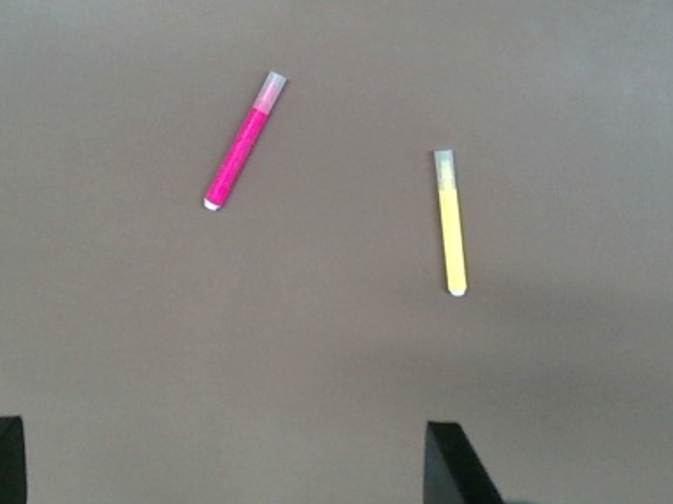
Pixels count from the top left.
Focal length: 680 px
Q: Check whether the distance from the camera to point (450, 441) exceeds 300 millimeters.
A: No
Q: Check whether the distance from the camera to point (591, 232) exceeds 300 millimeters.
A: Yes
Q: Check whether the distance from the camera to point (151, 76) exceeds 1000 millimeters.
A: No
Q: Check whether the distance from the camera to point (81, 492) exceeds 310 millimeters.
A: Yes
Q: Check whether the distance from the camera to point (438, 202) exceeds 1200 millimeters.
A: No
